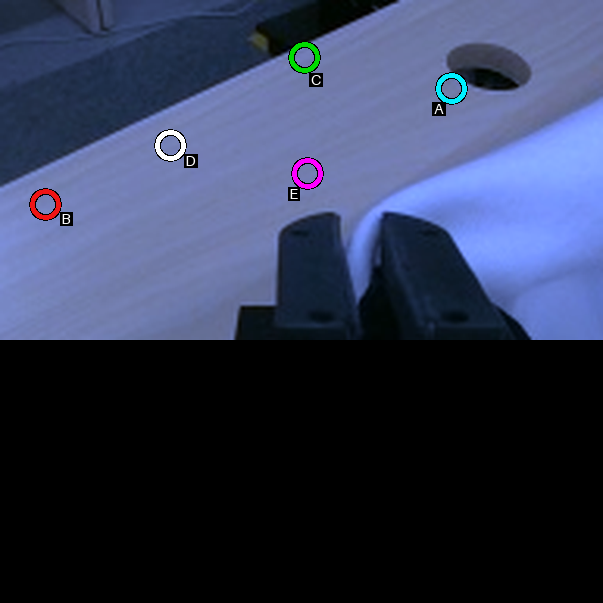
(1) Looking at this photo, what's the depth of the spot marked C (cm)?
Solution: 40.5
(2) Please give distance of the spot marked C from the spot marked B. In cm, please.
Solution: 17.3
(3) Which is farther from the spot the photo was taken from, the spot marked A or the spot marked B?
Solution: spot marked A
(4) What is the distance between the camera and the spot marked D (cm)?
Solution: 34.2
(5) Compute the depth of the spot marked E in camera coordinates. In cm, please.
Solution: 33.1
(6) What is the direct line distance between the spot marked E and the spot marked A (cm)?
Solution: 11.1
